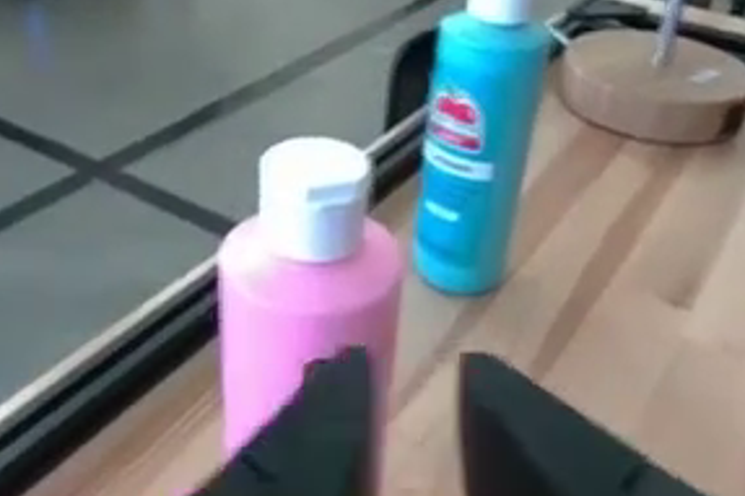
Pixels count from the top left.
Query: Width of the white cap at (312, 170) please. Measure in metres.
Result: 0.026
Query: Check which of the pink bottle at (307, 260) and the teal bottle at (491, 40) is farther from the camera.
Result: teal bottle
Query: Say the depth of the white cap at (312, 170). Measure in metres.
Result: 0.206
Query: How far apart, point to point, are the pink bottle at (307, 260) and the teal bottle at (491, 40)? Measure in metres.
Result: 0.191
